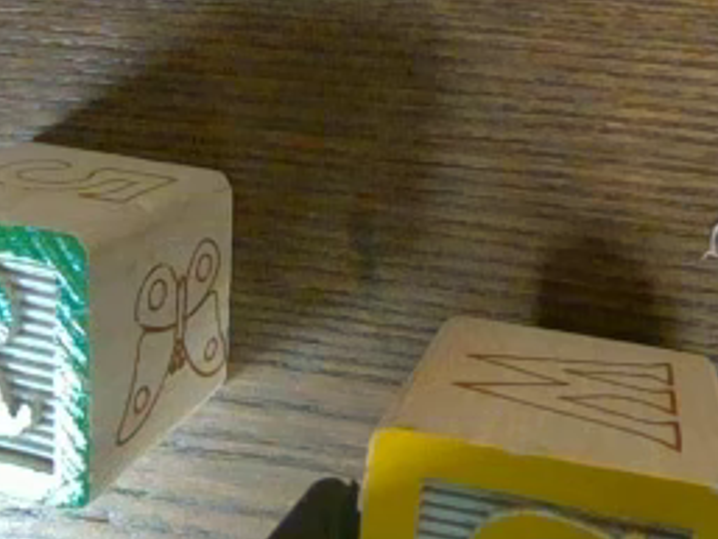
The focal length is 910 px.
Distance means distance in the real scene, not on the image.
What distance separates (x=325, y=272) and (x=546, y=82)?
37 millimetres

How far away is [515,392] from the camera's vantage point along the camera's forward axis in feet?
0.271

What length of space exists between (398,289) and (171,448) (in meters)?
0.042

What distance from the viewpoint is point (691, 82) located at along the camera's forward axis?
9.6 centimetres

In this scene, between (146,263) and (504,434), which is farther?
(146,263)

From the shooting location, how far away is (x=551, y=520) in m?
0.071

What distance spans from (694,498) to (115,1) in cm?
9.0

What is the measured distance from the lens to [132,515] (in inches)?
5.45

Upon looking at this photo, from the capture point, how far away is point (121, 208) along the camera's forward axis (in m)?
0.101

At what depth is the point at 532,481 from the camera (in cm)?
7.1

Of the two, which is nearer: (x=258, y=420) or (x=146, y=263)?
(x=146, y=263)

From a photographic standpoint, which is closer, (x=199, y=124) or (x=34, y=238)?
(x=34, y=238)

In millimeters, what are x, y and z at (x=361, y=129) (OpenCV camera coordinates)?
(1, -17, 110)

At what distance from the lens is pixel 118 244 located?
3.81 inches

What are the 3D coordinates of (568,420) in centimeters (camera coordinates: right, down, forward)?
(1.8, 1.3, 7.7)

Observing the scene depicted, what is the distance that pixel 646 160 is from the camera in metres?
0.100

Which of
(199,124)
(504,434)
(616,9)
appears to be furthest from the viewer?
(199,124)

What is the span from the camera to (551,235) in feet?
0.349

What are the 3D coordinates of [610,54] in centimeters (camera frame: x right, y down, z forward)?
(2.8, -2.4, 9.8)

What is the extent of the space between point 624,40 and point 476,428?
4.9 cm

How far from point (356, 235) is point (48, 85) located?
45 millimetres

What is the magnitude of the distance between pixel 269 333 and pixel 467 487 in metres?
0.054

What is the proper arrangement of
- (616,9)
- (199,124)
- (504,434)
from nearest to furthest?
(504,434)
(616,9)
(199,124)
